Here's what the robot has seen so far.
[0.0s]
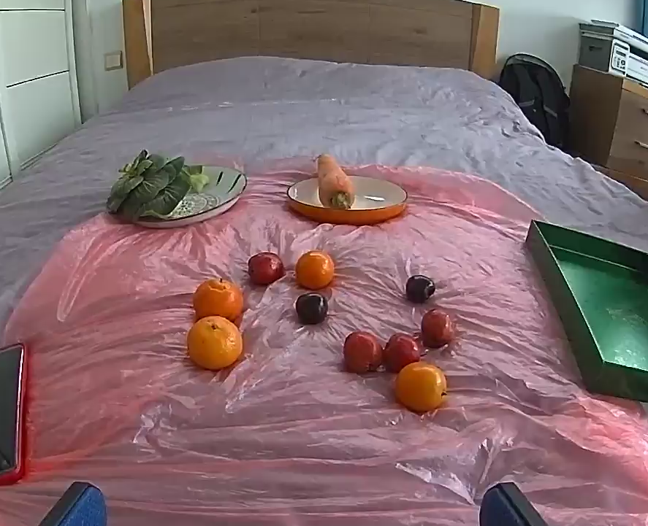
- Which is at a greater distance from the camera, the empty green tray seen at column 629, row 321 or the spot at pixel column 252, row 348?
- It would be the empty green tray seen at column 629, row 321.
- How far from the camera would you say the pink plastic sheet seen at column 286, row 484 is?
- 250 mm.
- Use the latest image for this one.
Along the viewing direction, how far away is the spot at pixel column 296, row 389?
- 322 mm or so.
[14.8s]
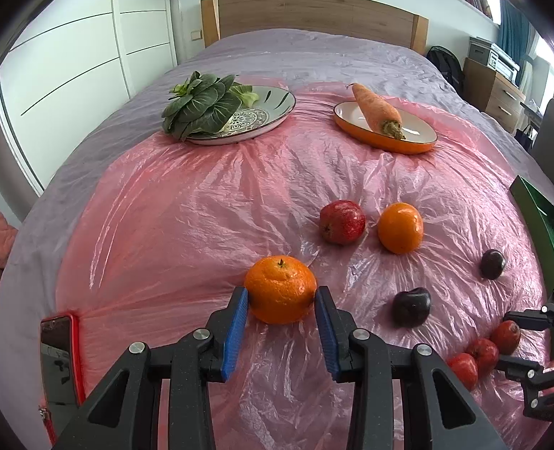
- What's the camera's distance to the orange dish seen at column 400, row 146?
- The depth is 237 mm.
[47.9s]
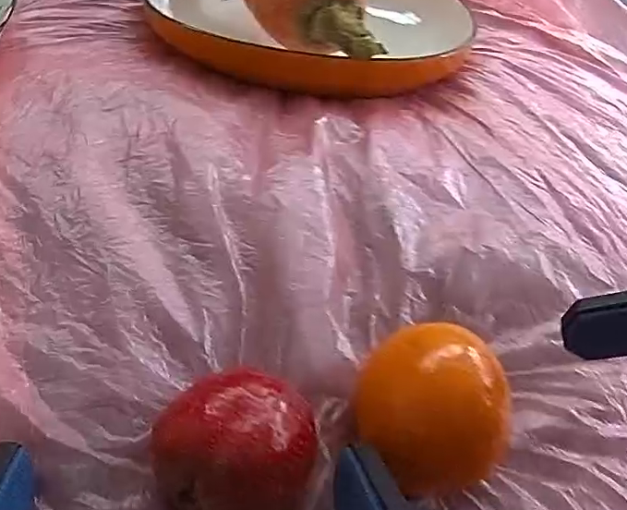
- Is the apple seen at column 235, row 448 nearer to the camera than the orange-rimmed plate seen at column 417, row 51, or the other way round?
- The apple is closer to the camera.
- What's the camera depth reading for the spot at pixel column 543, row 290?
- Approximately 171 mm.
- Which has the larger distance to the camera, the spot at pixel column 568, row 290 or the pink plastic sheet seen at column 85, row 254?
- Looks like the spot at pixel column 568, row 290.
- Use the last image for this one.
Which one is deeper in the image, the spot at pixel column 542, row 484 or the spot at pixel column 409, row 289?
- The spot at pixel column 409, row 289.
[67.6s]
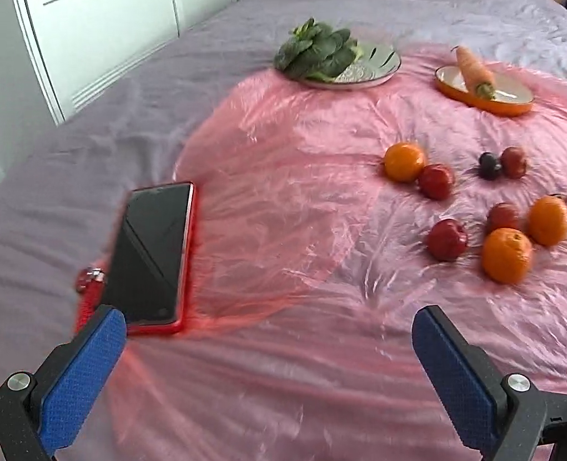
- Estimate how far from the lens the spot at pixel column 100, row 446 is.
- I'd say 158 mm.
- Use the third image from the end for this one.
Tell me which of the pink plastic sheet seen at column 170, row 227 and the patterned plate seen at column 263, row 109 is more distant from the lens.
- The patterned plate is the more distant one.
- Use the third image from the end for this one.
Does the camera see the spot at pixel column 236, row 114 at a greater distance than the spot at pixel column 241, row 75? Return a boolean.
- False
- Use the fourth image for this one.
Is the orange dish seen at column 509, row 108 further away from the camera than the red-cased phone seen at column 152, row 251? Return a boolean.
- True
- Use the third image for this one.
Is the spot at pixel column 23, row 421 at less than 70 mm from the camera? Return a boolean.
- False
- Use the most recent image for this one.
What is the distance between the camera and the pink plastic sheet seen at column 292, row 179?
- 308 mm or so.
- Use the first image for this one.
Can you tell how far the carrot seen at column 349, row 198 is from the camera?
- It's about 607 mm away.
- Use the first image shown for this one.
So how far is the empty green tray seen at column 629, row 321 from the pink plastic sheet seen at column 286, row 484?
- Close to 442 mm.
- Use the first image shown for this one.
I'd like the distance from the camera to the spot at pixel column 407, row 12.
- Estimated at 1674 mm.
